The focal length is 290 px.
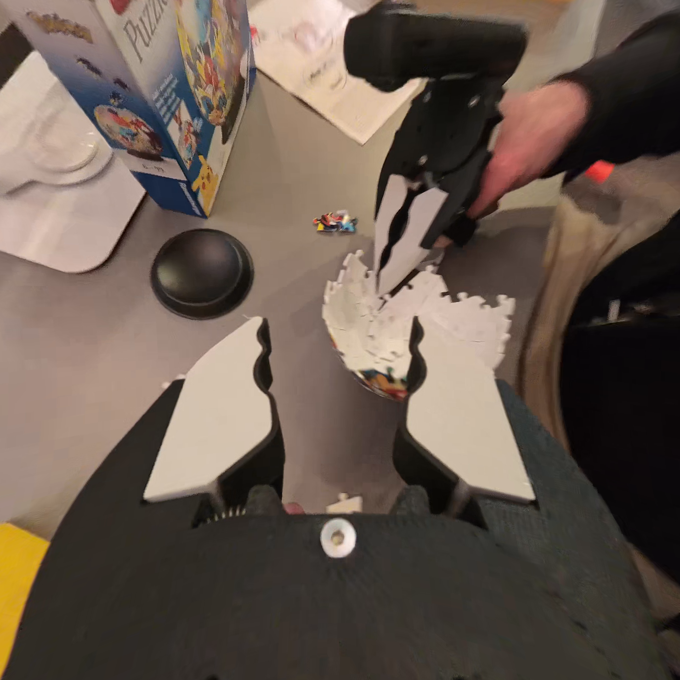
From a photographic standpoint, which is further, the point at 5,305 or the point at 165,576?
the point at 5,305

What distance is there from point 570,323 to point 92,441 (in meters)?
0.468

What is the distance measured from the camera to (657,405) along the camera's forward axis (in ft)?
0.686

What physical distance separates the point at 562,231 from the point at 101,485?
47.4 centimetres

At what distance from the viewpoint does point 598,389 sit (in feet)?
0.842

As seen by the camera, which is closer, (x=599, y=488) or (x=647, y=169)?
(x=599, y=488)

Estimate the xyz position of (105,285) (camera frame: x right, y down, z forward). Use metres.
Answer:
(-0.211, -0.048, 0.256)

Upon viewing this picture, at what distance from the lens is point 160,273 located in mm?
251

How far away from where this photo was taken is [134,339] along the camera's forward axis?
249 millimetres

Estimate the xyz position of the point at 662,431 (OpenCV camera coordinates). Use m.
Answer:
(0.232, 0.066, 0.205)

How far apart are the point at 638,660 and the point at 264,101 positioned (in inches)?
17.03

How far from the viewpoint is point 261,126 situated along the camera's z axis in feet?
1.013

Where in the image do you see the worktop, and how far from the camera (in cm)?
(301,165), 30.5 cm

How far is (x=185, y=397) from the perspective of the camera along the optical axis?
0.082 m

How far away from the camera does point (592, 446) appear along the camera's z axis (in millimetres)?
260

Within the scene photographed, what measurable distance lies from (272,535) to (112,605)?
0.024m

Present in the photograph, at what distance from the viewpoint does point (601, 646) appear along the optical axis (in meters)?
0.041

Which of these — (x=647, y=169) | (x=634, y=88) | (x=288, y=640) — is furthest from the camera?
(x=647, y=169)
